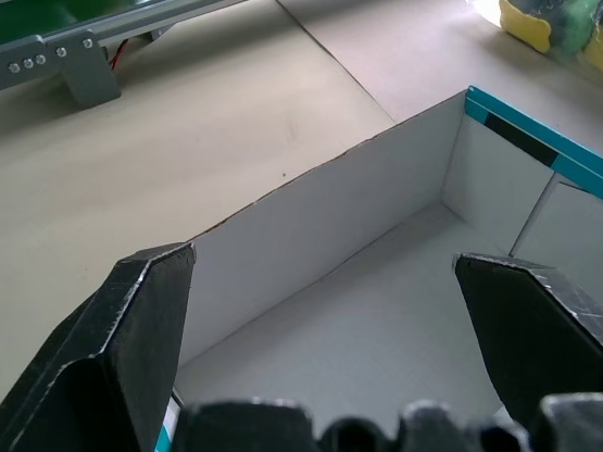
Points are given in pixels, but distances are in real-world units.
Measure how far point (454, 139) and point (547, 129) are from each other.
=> 5.8 centimetres.
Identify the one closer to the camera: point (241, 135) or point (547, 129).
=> Point (547, 129).
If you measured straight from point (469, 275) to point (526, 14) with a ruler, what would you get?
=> 41.6 centimetres.
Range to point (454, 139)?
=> 25.9 centimetres.
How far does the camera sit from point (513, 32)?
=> 42.9 centimetres.
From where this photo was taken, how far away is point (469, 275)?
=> 9.7 centimetres.
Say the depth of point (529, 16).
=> 40.8 centimetres.
